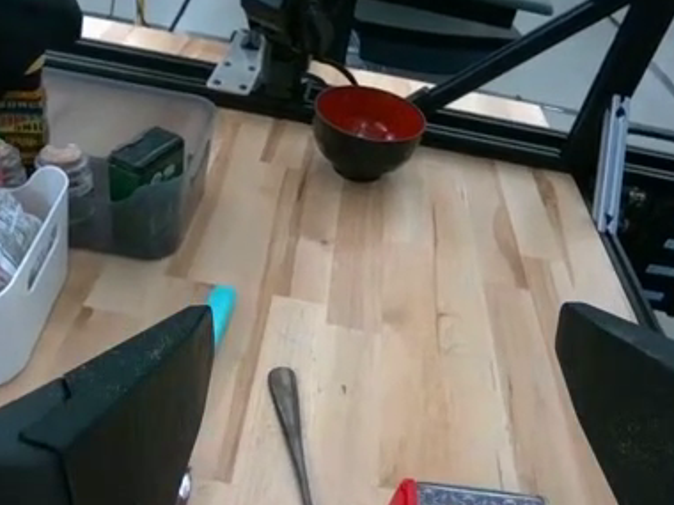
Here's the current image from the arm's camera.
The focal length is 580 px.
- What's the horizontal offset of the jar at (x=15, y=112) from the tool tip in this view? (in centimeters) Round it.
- 26 cm to the left
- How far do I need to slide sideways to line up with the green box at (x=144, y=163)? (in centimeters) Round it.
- 15 cm to the left
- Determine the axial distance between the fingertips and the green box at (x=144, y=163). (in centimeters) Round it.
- 31 cm
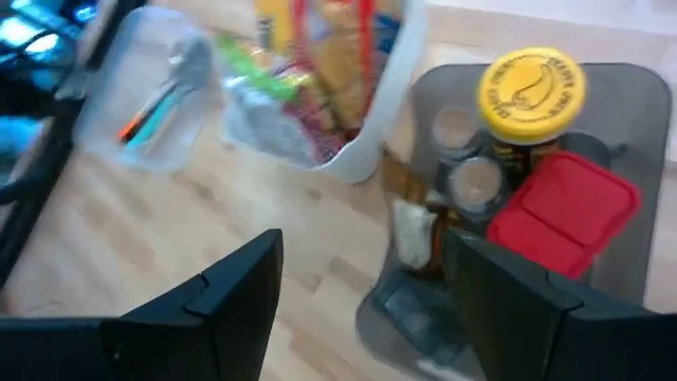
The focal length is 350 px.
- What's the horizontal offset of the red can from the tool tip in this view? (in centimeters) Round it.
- 11 cm to the right
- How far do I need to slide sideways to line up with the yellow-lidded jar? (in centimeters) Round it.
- 9 cm to the right
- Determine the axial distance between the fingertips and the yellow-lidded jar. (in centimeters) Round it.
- 8 cm
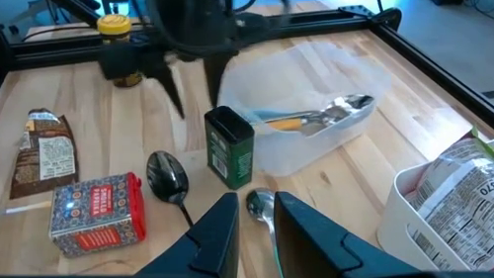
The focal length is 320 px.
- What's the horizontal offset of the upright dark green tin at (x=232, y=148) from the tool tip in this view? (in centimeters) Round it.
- 1 cm to the left
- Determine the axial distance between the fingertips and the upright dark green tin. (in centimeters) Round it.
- 22 cm
